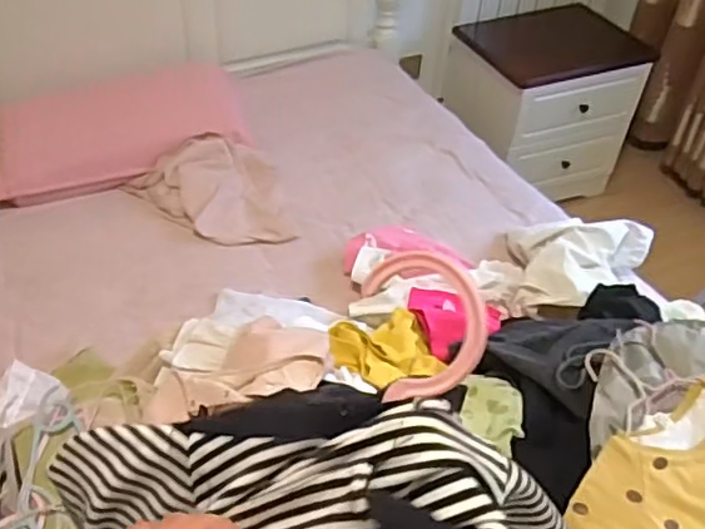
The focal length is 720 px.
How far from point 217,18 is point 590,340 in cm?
138.8

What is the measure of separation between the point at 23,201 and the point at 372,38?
1.136 metres

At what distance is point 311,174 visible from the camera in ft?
5.751

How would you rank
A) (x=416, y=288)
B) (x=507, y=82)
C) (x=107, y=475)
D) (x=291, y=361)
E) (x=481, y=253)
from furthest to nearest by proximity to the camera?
(x=507, y=82) → (x=481, y=253) → (x=416, y=288) → (x=291, y=361) → (x=107, y=475)

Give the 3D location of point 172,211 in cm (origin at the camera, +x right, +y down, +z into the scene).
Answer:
(-41.6, -12.3, 163.0)

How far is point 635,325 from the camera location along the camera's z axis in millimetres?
1065

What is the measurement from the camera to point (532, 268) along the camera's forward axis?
1.411m

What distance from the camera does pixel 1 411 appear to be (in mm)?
1113

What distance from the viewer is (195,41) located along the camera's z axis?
2.004m

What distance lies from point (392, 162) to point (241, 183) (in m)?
0.374

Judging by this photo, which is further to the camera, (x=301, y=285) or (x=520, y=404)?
(x=301, y=285)

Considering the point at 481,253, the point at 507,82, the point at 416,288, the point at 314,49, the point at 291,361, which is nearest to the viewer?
the point at 291,361

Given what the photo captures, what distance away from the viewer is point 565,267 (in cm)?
137.0

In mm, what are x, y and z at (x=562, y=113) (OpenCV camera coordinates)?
(598, -432, 2218)

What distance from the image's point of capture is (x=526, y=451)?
39.95 inches

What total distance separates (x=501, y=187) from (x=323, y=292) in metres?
0.576

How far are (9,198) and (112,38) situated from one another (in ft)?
1.881

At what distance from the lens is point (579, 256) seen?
1400 mm

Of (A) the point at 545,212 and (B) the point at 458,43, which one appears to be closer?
(A) the point at 545,212

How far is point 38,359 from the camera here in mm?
1274

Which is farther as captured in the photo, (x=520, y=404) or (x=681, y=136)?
(x=681, y=136)

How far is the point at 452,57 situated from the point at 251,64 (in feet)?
2.390

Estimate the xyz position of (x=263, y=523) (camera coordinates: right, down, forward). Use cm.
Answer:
(-4.6, 13.4, 36.2)
